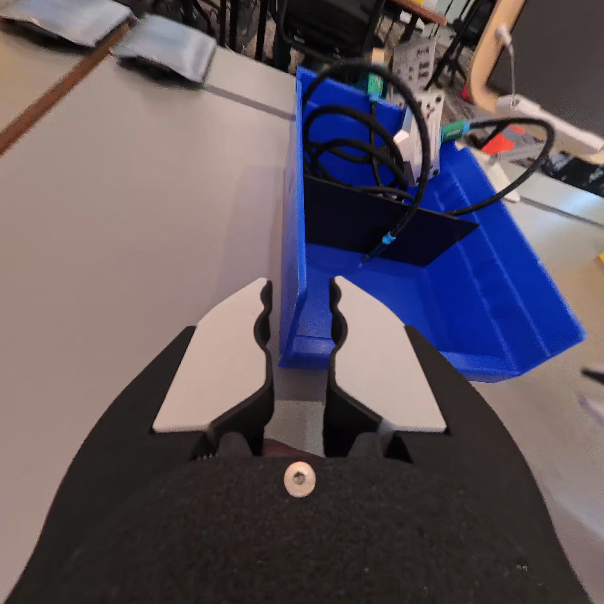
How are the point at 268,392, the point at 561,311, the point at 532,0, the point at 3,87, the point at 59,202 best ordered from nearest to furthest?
the point at 268,392 → the point at 561,311 → the point at 59,202 → the point at 3,87 → the point at 532,0

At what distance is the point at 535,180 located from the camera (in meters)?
0.639

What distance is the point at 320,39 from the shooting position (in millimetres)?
1360

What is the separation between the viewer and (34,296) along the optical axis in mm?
183

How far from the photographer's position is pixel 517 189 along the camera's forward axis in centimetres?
57.2

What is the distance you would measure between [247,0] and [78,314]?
9.050ft

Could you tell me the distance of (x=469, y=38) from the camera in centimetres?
334.9

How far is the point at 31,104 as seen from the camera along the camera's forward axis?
280 millimetres

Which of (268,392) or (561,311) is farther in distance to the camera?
(561,311)

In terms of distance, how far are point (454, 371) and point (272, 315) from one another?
17.2 cm

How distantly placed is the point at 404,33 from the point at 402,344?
2.778 meters

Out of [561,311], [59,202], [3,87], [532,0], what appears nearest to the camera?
[561,311]

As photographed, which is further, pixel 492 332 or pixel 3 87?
pixel 3 87

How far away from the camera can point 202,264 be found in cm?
23.6

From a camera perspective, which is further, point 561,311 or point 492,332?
point 492,332

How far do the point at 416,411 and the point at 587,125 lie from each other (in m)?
0.611

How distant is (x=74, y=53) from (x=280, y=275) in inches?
16.97

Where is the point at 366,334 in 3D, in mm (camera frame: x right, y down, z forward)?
(22, 11, 89)

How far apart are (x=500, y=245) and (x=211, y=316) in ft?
0.906

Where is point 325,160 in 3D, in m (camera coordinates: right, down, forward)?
(0.030, -0.184, 0.333)

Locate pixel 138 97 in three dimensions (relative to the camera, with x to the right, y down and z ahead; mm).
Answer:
(-209, -260, 327)

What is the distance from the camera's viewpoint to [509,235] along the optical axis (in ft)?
0.789

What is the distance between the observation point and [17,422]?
14.9 centimetres
